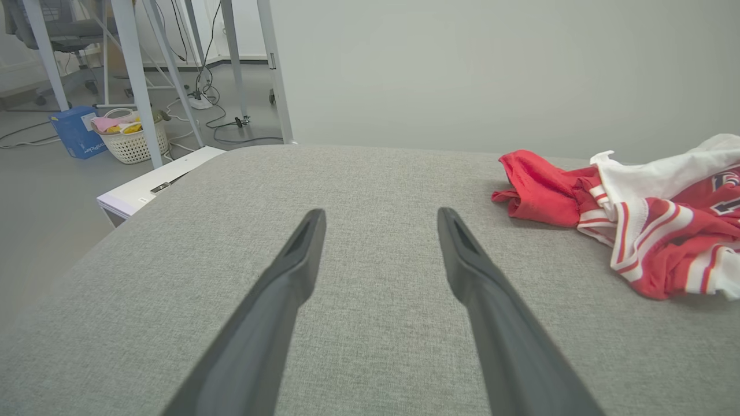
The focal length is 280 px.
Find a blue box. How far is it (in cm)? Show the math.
Position in the image: (70, 122)
Endpoints: (70, 108), (86, 158)
Size in pixels = sqrt((86 - 70)**2 + (158 - 108)**2) = 52 px
Actual size ~ 21.6 cm
Distance = focal length * actual size / size in pixels = 280 * 21.6 / 52 = 116.3 cm
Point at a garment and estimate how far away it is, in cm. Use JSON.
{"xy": [656, 208], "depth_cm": 22.0}
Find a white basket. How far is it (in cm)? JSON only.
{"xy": [127, 145], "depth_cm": 111.3}
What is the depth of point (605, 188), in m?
0.247
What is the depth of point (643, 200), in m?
0.225
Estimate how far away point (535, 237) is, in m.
0.260
